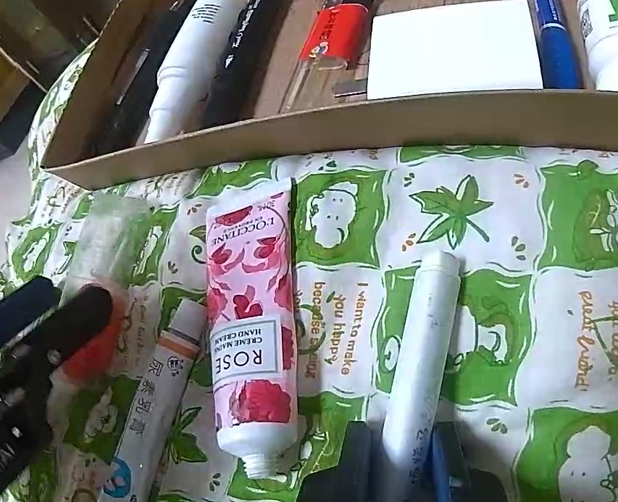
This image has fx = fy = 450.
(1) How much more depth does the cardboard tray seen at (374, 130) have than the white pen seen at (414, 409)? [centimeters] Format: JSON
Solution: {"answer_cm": 4}
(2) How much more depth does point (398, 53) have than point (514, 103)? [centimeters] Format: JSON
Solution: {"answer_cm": 2}
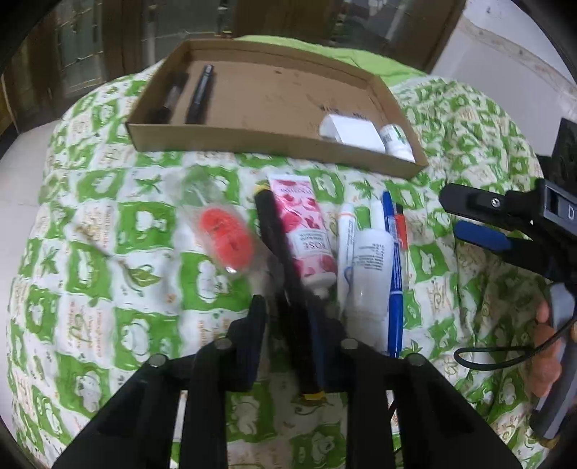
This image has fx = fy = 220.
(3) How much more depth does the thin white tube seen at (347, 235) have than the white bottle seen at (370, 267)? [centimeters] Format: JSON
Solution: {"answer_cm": 2}
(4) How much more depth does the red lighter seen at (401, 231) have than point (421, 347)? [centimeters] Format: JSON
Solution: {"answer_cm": 4}
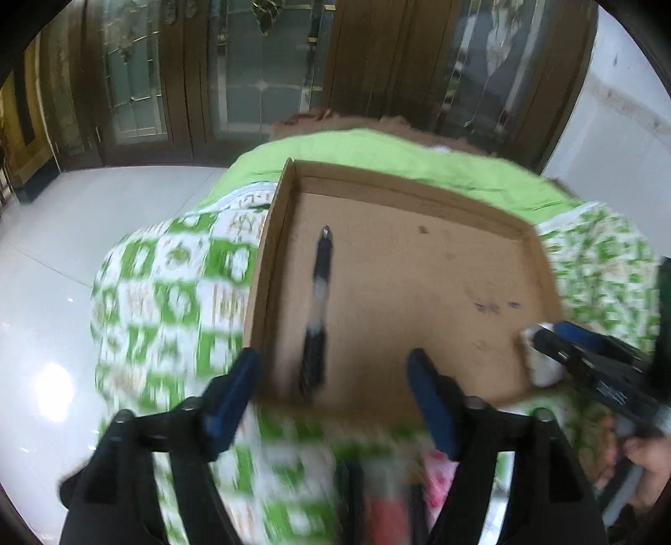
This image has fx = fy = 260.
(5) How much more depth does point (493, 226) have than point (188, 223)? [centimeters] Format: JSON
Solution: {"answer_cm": 7}
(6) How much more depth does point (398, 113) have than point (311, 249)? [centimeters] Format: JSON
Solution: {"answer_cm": 59}
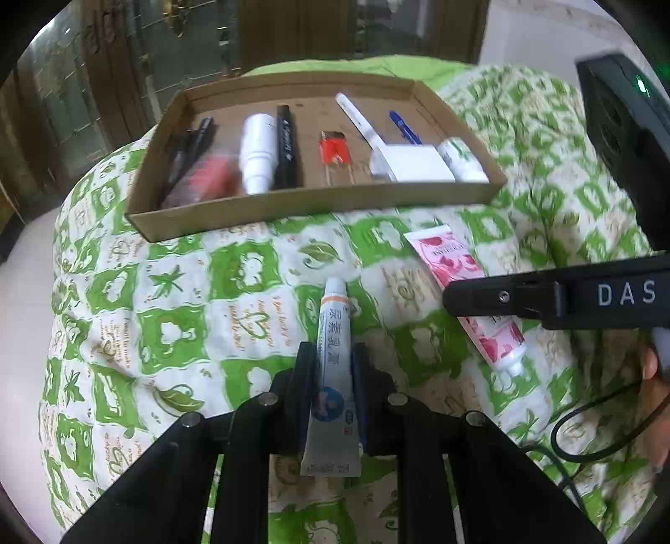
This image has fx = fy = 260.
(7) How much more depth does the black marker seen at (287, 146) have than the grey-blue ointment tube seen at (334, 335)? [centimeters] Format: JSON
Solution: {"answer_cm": 6}
